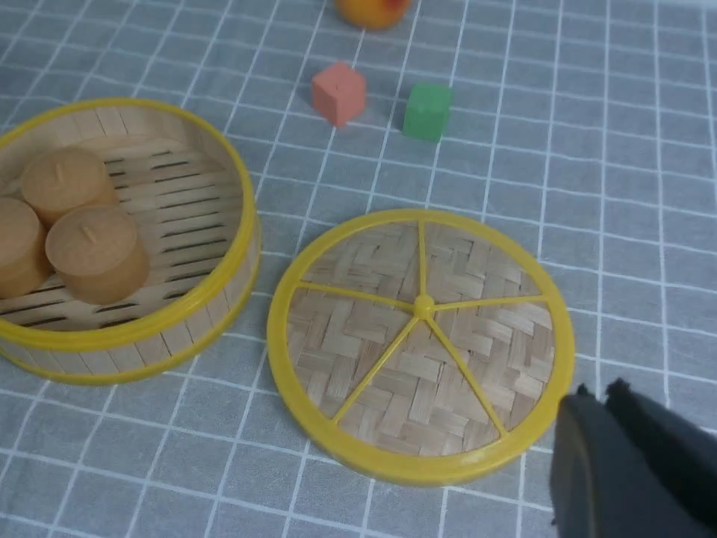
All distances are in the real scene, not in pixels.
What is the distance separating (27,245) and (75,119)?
0.129 metres

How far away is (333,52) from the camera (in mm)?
690

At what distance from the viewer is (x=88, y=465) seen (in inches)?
17.83

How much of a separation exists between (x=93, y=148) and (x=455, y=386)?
0.360 meters

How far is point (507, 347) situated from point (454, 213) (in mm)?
131

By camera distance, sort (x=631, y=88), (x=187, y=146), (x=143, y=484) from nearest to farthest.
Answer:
(x=143, y=484) → (x=187, y=146) → (x=631, y=88)

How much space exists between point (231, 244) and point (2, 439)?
0.207 meters

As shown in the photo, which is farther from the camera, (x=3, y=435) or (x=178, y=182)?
(x=178, y=182)

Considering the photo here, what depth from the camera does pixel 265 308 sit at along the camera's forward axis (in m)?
0.525

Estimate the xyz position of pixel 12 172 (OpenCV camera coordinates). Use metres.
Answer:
(-0.274, -0.077, 0.532)

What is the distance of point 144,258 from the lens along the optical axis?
49.6 centimetres

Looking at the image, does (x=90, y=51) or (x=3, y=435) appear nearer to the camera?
(x=3, y=435)

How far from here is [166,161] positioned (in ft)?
1.872

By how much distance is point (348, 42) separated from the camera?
0.697 metres

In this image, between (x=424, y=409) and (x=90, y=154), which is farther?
(x=90, y=154)

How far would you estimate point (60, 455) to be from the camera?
0.457 meters

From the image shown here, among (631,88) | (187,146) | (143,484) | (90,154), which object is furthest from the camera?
(631,88)

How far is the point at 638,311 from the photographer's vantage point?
1.737ft

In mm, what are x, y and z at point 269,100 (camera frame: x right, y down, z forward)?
(-86, -162, 652)

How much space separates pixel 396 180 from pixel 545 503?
0.954 ft

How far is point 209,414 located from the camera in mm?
476

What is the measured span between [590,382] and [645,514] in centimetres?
43.9

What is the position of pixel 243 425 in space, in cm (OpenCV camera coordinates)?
(-8.1, 11.0, 47.2)
